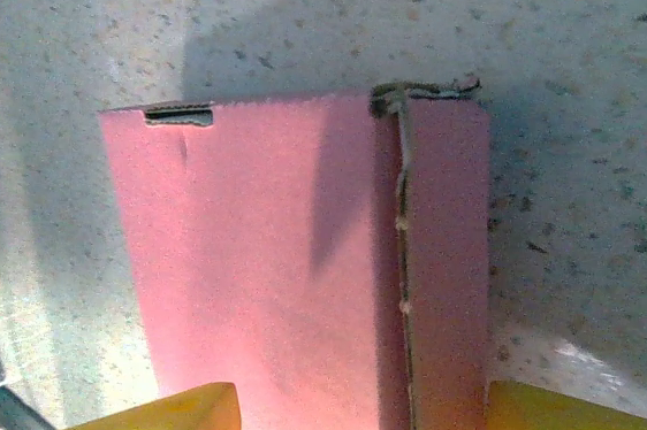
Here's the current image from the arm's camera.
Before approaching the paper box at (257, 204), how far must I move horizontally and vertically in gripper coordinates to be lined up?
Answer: left: 2.3 centimetres and up: 3.4 centimetres
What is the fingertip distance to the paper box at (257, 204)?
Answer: 4.9 centimetres
